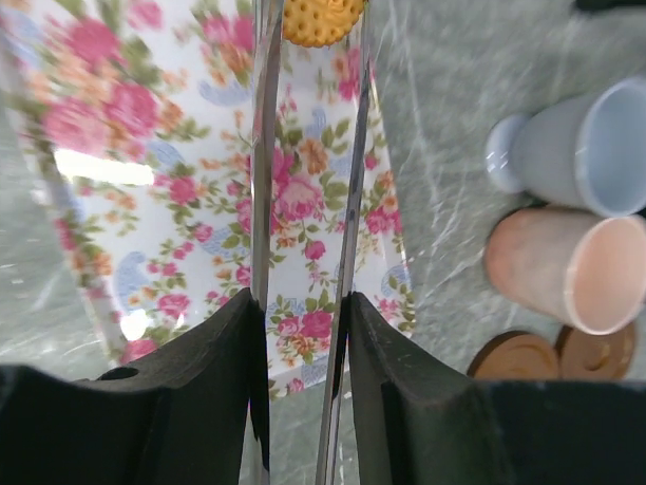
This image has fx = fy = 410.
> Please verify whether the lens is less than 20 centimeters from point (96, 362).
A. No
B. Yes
A
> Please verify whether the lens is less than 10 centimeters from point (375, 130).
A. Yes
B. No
B
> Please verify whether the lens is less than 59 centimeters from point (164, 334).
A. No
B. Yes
B
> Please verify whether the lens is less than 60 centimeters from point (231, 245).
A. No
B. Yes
B
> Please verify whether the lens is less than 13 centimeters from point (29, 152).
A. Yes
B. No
B
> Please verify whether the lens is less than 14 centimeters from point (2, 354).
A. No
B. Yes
A
